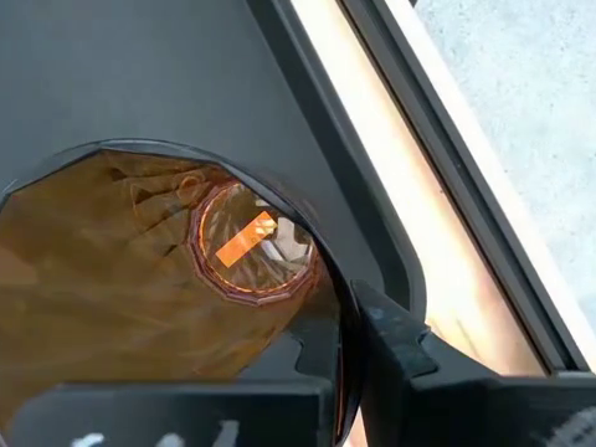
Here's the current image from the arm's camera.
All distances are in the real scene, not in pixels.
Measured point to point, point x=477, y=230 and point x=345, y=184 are 9.4 centimeters apart.
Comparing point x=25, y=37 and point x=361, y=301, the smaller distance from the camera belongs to point x=361, y=301.
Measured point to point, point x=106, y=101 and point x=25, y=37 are 6.9 centimeters apart.
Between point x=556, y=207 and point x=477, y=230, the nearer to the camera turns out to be point x=477, y=230.
